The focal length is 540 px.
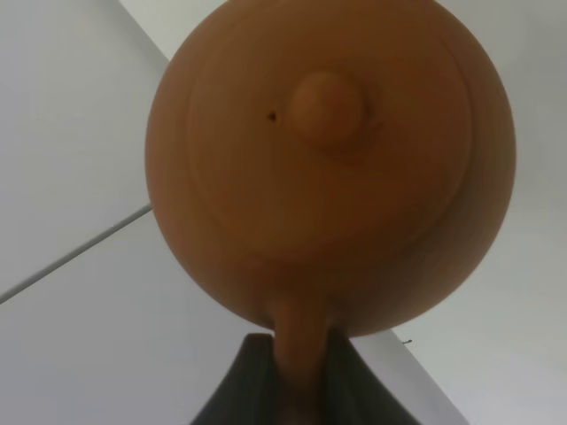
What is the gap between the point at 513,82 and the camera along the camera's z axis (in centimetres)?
17.6

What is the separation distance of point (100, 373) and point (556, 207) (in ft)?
1.026

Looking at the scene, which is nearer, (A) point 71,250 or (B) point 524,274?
(B) point 524,274

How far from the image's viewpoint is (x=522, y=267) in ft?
0.668

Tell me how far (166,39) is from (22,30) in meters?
0.108

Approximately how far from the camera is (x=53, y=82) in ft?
1.145

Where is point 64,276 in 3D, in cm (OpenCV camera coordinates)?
(-15.7, 4.8, 39.1)

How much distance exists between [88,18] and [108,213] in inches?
5.19

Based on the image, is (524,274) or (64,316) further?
(64,316)

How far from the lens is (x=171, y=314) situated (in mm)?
374

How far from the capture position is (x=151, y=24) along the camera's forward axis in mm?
297

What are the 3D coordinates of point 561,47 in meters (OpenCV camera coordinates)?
(0.082, -0.048, 0.160)

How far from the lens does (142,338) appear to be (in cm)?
37.6

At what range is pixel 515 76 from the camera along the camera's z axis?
0.573 feet

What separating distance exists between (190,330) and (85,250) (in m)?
0.099

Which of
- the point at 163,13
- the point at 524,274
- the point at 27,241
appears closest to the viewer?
the point at 524,274

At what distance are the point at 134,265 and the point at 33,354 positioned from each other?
92mm

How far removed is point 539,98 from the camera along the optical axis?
0.566 ft

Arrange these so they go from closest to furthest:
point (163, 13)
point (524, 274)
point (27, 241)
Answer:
point (524, 274), point (163, 13), point (27, 241)

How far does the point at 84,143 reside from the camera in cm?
36.9

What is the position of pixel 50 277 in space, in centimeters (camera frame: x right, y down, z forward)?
(-16.5, 4.9, 38.8)

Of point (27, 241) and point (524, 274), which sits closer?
point (524, 274)

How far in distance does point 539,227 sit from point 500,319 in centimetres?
5.8
